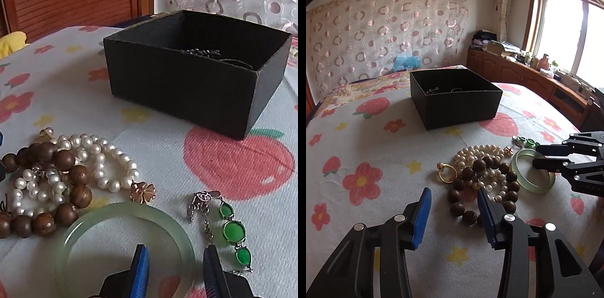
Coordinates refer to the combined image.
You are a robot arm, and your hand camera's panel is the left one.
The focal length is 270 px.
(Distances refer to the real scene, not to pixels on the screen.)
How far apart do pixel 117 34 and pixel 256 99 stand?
0.127 metres

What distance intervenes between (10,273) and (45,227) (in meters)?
0.035

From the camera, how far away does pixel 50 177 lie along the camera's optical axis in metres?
0.156

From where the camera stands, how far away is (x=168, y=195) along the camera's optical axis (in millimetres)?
154

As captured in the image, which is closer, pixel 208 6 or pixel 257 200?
pixel 257 200

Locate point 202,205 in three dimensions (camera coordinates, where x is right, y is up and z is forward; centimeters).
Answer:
(3.0, -3.2, 14.5)

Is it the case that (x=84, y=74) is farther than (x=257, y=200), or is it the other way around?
(x=84, y=74)

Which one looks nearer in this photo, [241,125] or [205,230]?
[205,230]

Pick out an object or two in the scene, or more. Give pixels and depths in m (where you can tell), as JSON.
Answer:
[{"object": "green stone chain", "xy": [231, 231]}, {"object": "black box", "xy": [190, 80], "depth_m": 0.179}, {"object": "jade bangle", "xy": [108, 217]}]

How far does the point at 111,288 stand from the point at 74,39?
0.403 m

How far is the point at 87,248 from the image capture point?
13.2 cm

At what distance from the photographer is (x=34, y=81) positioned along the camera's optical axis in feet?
0.957

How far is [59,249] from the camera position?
0.129m

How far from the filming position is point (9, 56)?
1.291 feet

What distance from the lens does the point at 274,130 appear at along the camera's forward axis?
19.5 centimetres

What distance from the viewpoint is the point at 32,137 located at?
20.9 cm

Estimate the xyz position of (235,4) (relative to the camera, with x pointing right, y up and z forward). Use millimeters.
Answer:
(639, 1180, 1810)

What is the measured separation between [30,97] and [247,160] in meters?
0.223
